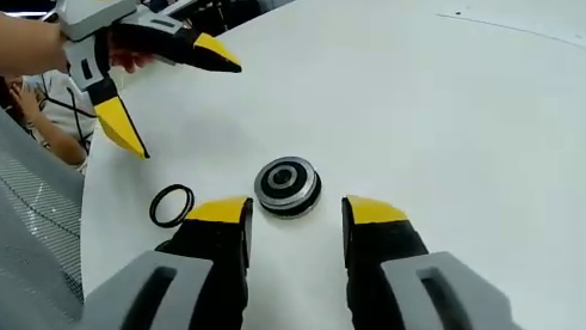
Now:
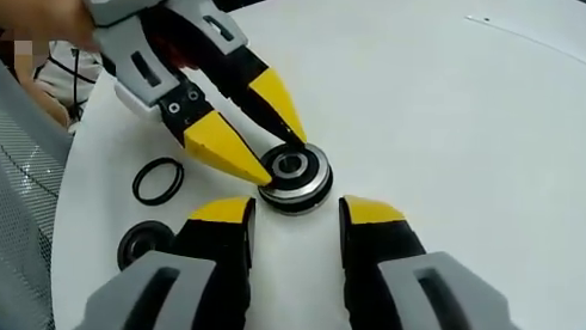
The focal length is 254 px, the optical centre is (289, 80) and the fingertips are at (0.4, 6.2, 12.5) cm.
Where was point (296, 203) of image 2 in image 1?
[290, 208]
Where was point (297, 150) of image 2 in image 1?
[288, 163]
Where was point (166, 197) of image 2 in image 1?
[181, 219]
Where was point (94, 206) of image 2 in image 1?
[115, 234]
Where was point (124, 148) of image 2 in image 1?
[136, 179]
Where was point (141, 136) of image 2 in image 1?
[150, 168]
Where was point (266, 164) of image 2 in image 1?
[262, 178]
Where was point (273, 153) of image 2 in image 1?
[268, 168]
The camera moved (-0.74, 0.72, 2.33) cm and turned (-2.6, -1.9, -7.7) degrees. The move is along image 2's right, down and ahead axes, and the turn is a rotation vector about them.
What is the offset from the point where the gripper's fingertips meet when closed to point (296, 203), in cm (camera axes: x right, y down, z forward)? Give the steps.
Match in image 1: (290, 208)
Lens distortion: too large to triangulate
Estimated depth ≈ 11.8 cm
Right of the camera ≈ 0.4 cm
Down from the camera ≈ 6.2 cm
From the fingertips = (right, down, depth) - fingertips = (0.4, 6.2, 11.8) - (0.4, 6.2, 12.5) = (0.0, 0.0, -0.7) cm
Is that point where the fingertips would close? yes
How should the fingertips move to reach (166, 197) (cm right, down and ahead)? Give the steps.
Match in image 1: (181, 219)
Lens distortion: too large to triangulate
Estimated depth ≈ 14.4 cm
Right of the camera ≈ -8.3 cm
Down from the camera ≈ 7.9 cm
From the fingertips = (right, down, depth) - fingertips = (-8.3, 7.9, 14.4) - (0.4, 6.2, 12.5) = (-8.7, 1.7, 1.9) cm
Is that point where the fingertips would close? no
